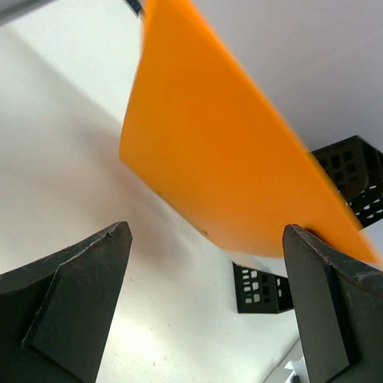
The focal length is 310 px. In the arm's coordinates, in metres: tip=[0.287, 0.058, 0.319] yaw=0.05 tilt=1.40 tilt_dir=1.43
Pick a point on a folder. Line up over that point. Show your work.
Folder: at (215, 152)
Spot straight below the gripper: (7, 289)
Error right in the image ≈ 0.043 m
Error up in the image ≈ 0.078 m
Image right, in the arm's axes = (cos(yaw), sin(yaw)) = (cos(0.05), sin(0.05)) = (0.999, 0.050)
Image up, in the arm's axes = (-sin(yaw), cos(yaw)) = (-0.050, 0.999)
Move = error right × image right + error up × image up = 0.043 × (0.999, 0.050) + 0.078 × (-0.050, 0.999) = (0.039, 0.080) m
New position = tip + move = (0.287, 0.058) + (0.039, 0.080) = (0.326, 0.138) m
Length of the move = √(0.039² + 0.080²) = 0.089 m
Already lined up (within 0.02 m)? 0.089 ≥ 0.02, so no
